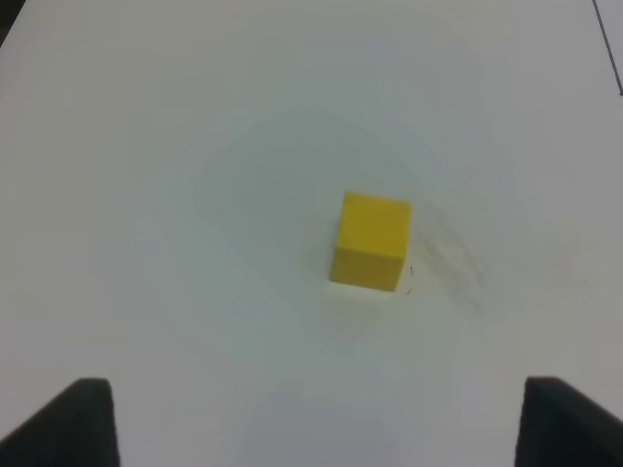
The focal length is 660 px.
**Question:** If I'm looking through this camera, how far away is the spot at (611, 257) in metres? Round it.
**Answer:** approximately 0.37 meters

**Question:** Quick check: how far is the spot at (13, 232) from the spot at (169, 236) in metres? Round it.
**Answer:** approximately 0.08 meters

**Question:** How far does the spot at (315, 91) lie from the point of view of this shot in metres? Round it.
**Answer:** approximately 0.44 meters

